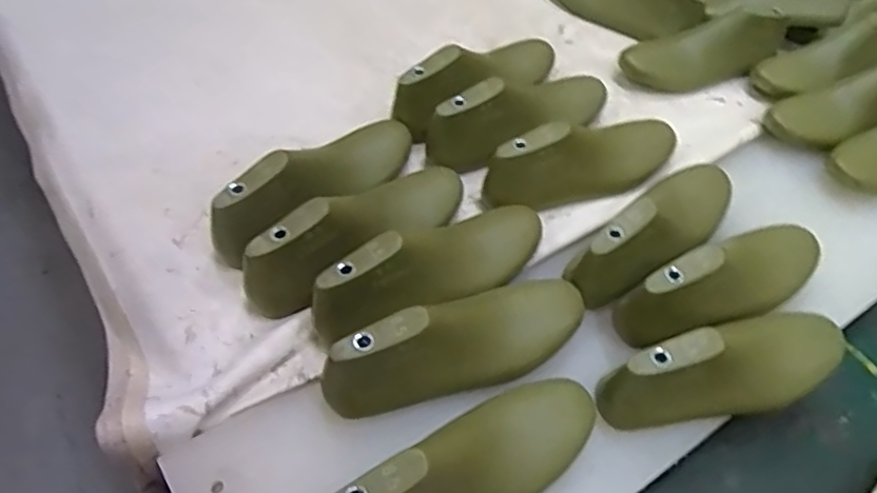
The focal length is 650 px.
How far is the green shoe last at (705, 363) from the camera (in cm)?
57.7
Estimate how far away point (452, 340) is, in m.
0.528
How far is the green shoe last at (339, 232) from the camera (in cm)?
62.6
